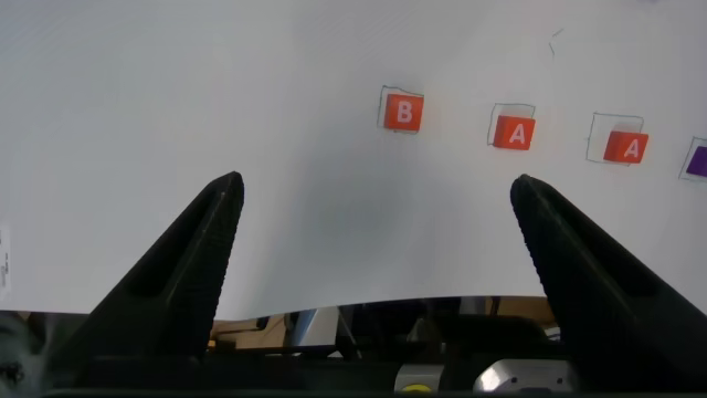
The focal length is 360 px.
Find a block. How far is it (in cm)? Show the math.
Pixel: (626, 144)
Endpoints: (624, 161), (627, 132)
Apparent size = √((627 − 624)² + (161 − 132)²) = 29 px
True size ≈ 2.8 cm
Depth = focal length × true size ÷ apparent size = 360 × 2.8 ÷ 29 = 34.8 cm
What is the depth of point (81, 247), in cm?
31.8
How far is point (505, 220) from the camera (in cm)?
36.9
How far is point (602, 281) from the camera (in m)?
0.08
